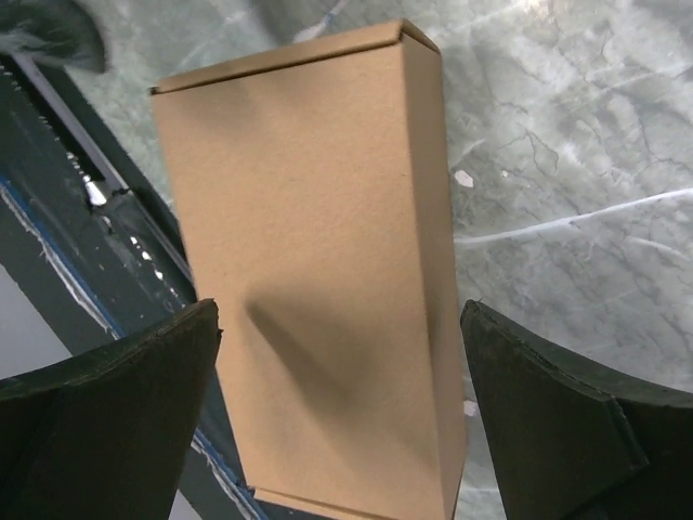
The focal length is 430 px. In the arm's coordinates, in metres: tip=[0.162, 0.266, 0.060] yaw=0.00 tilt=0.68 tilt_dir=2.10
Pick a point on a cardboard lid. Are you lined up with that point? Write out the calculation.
Cardboard lid: at (383, 35)
Where the gripper would land, going straight down: (339, 310)
Gap right in the picture ≈ 0.016 m
Gap up in the picture ≈ 0.085 m
Picture right, in the arm's axes = (cos(yaw), sin(yaw)) = (cos(0.00), sin(0.00)) = (1.000, 0.000)
Picture up, in the arm's axes = (-sin(yaw), cos(yaw)) = (0.000, 1.000)
Move = gap right * picture right + gap up * picture up = 0.016 * (1.000, 0.000) + 0.085 * (0.000, 1.000) = (0.016, 0.085) m
Target = tip + move = (0.162, 0.266) + (0.016, 0.085) = (0.178, 0.351) m
Distance to move = sqrt(0.016^2 + 0.085^2) = 0.086 m
Lined up (within 0.02 m)? 0.086 >= 0.02, so no
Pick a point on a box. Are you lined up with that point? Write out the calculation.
Box: at (304, 148)
Where the gripper would land, going straight down: (339, 310)
Gap right in the picture ≈ -0.009 m
Gap up in the picture ≈ 0.055 m
Picture right, in the arm's axes = (cos(yaw), sin(yaw)) = (cos(0.00), sin(0.00)) = (1.000, 0.000)
Picture up, in the arm's axes = (-sin(yaw), cos(yaw)) = (0.000, 1.000)
Move = gap right * picture right + gap up * picture up = -0.009 * (1.000, 0.000) + 0.055 * (0.000, 1.000) = (-0.009, 0.055) m
Target = tip + move = (0.162, 0.266) + (-0.009, 0.055) = (0.153, 0.321) m
Distance to move = sqrt((-0.009)^2 + 0.055^2) = 0.056 m
Lined up (within 0.02 m)? 0.056 >= 0.02, so no
